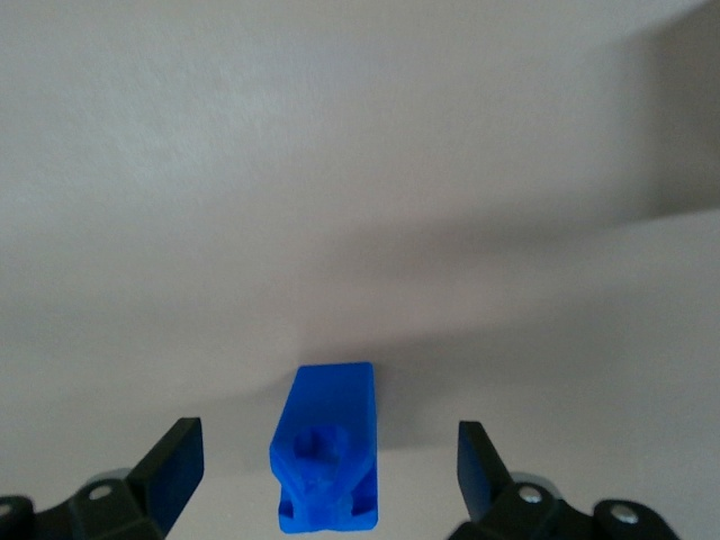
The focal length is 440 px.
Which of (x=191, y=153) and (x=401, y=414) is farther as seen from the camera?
(x=401, y=414)

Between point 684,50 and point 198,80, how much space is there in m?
0.25

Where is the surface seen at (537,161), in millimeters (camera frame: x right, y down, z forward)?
(93, -59, 233)

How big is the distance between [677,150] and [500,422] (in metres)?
0.18

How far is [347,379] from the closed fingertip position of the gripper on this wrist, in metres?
0.09

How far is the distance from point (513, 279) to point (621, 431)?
0.402 ft

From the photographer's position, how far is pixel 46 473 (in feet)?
0.92

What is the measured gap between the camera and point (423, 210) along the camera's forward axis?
240mm

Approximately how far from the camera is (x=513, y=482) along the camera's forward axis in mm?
103

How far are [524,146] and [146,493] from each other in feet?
0.73

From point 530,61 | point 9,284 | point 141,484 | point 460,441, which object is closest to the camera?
point 141,484

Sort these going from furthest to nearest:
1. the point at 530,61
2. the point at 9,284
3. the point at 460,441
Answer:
the point at 9,284, the point at 530,61, the point at 460,441

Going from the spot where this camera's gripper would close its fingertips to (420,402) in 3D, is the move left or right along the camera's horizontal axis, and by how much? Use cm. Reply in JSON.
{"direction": "right", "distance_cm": 4.3}

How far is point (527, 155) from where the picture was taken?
23.2 cm

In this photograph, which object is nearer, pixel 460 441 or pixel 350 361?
pixel 460 441

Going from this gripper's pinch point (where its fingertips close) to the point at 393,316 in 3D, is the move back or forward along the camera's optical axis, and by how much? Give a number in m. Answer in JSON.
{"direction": "forward", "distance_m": 0.098}

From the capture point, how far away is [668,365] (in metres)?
0.26

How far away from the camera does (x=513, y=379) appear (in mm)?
261

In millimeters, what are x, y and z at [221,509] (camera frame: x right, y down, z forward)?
(-95, 158, 284)

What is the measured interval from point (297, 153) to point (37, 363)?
0.21 meters

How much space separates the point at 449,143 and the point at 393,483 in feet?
0.70

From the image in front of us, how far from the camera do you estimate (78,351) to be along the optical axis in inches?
10.29

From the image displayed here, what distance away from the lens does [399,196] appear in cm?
23.8

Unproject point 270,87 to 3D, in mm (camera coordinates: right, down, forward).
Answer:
(-50, -97, 227)

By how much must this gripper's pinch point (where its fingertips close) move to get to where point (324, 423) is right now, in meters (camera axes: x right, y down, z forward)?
(-0.009, 0.016, 0.040)

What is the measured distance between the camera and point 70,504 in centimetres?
9.3
